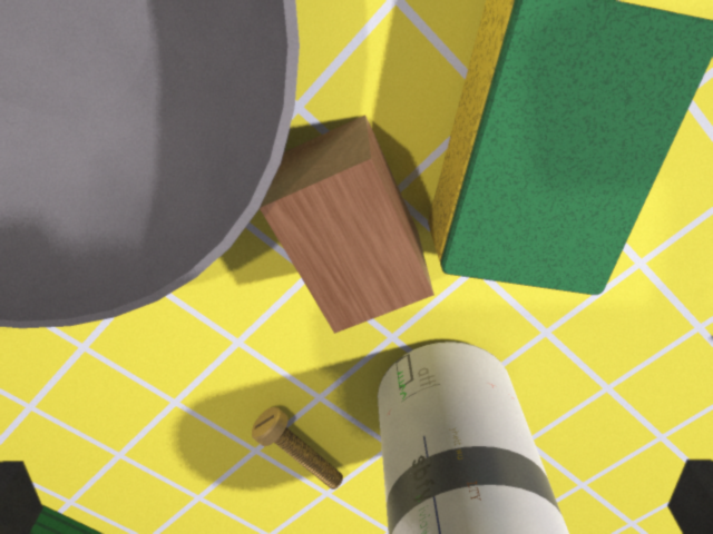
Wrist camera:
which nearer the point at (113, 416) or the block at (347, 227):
the block at (347, 227)
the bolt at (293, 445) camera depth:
28.5 cm
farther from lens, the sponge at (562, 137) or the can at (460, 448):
the can
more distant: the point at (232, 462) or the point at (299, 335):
the point at (232, 462)
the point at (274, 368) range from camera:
27.6 cm
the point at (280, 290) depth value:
25.4 cm
